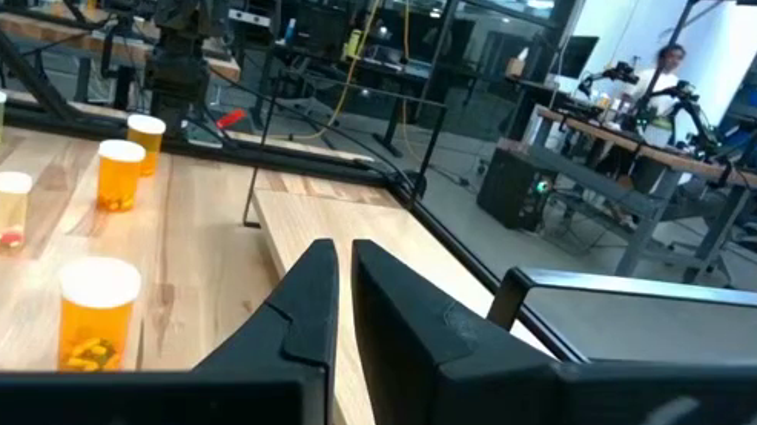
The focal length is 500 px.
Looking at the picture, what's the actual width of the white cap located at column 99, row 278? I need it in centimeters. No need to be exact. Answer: About 4 cm.
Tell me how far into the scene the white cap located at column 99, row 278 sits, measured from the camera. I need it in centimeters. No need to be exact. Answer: About 30 cm.
